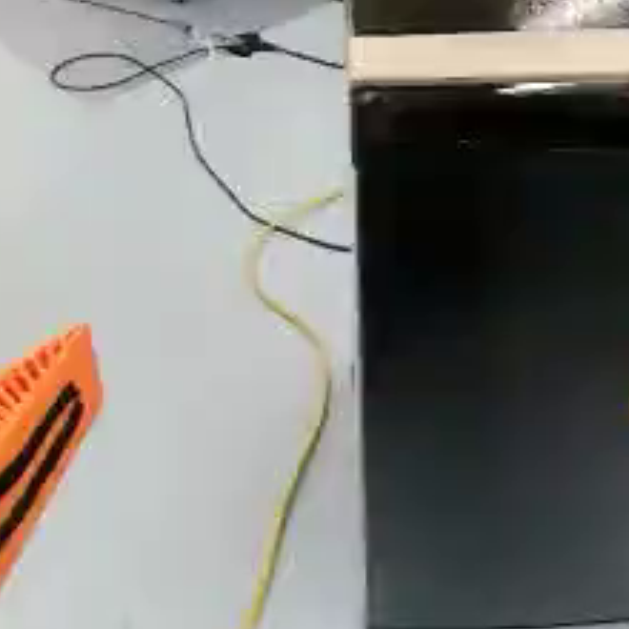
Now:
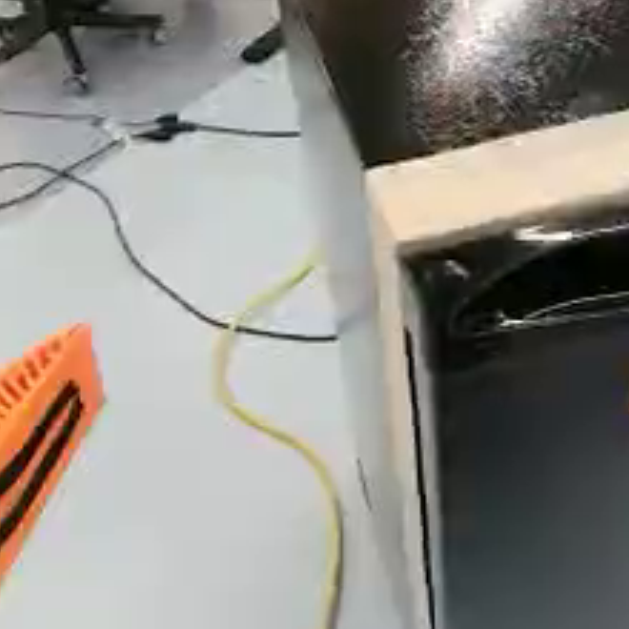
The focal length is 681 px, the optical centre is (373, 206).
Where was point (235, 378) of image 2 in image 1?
[265, 268]
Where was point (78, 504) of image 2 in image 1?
[117, 338]
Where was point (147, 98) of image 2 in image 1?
[236, 15]
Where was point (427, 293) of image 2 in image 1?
[369, 113]
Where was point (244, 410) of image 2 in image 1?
[267, 293]
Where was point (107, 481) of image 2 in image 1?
[143, 326]
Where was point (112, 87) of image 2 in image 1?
[207, 0]
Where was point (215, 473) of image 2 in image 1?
[233, 337]
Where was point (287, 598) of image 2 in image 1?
[272, 444]
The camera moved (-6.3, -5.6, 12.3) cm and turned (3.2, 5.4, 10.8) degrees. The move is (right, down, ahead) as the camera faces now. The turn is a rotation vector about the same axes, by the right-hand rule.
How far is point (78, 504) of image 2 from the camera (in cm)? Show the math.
Match in image 1: (117, 338)
Lens distortion: small
Without the rotation = (117, 338) rotated by (-3.2, -5.4, -10.8) degrees = (72, 439)
Shift in y = 439 - 504 = -65 px
Pixels from centre = 439 - 206 = 233 px
Depth = (focal length * move down - pixels from centre * move ahead) / shift = (681 * (-5.6) - 233 * 12.3) / (-65) = (-3813.6 - 2865.9) / (-65) = -6679.5 / (-65) = 102.8 cm
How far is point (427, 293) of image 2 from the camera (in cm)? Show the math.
Match in image 1: (369, 113)
Lens distortion: small
Without the rotation = (369, 113) rotated by (-3.2, -5.4, -10.8) degrees = (291, 159)
Shift in x = 291 - 427 = -136 px
Pixels from centre = 291 - 373 = -82 px
Depth = (focal length * move right - pixels from centre * move ahead) / shift = (681 * (-6.3) - (-82) * 12.3) / (-136) = (-4290.3 - (-1008.6)) / (-136) = -3281.7 / (-136) = 24.1 cm
